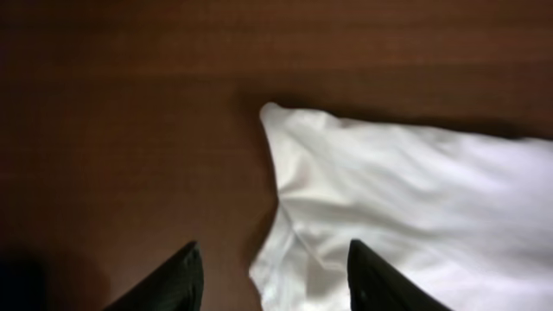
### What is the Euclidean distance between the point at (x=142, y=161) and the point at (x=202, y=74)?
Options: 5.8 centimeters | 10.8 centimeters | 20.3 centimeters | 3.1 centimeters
10.8 centimeters

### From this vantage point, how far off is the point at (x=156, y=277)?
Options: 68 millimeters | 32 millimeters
68 millimeters

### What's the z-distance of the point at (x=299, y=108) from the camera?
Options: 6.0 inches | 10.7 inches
10.7 inches

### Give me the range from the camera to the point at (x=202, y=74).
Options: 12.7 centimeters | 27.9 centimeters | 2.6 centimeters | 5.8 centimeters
27.9 centimeters

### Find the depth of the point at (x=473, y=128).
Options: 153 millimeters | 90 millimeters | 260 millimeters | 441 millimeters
260 millimeters

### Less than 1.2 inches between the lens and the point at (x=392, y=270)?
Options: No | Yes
No

